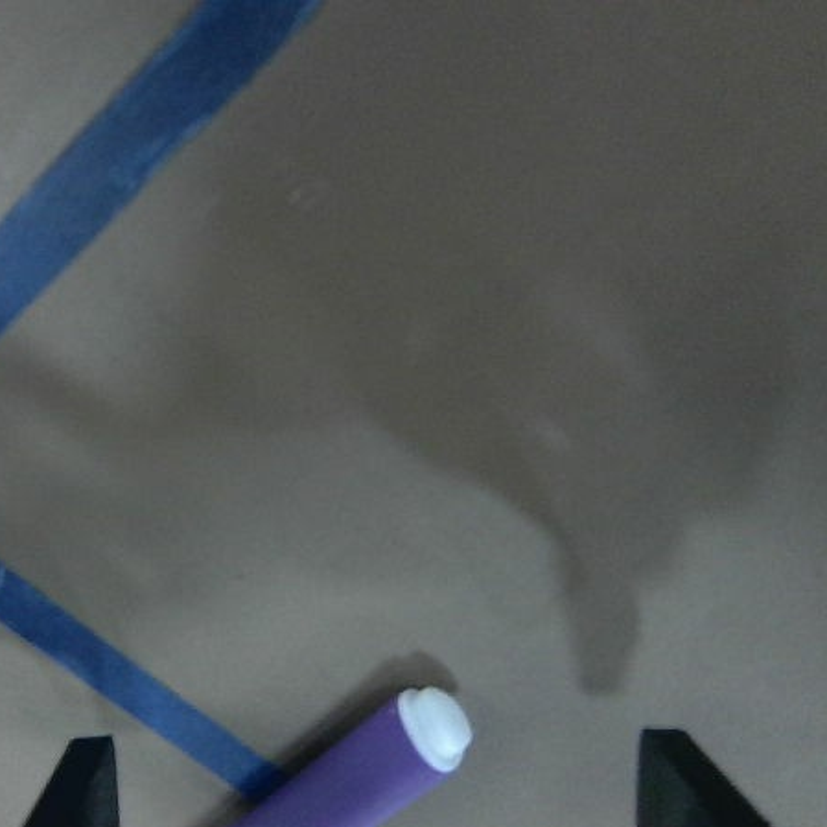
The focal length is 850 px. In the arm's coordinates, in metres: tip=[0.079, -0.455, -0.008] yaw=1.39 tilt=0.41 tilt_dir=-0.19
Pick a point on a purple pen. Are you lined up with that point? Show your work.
Purple pen: at (328, 796)
Where the gripper would land: (371, 750)
Gap right in the image ≈ -0.008 m
Gap up in the image ≈ -0.001 m
Image right, in the arm's axes = (cos(yaw), sin(yaw)) = (cos(1.39), sin(1.39)) = (0.180, 0.984)
Image up, in the arm's axes = (-sin(yaw), cos(yaw)) = (-0.984, 0.180)
Move = gap right × image right + gap up × image up = -0.008 × (0.180, 0.984) + (-0.001) × (-0.984, 0.180) = (0.000, -0.008) m
New position = tip + move = (0.079, -0.455) + (0.000, -0.008) = (0.079, -0.463) m
Distance to move = √(0.000² + (-0.008)²) = 0.008 m
Lined up (within 0.02 m)? 0.008 < 0.02, so yes
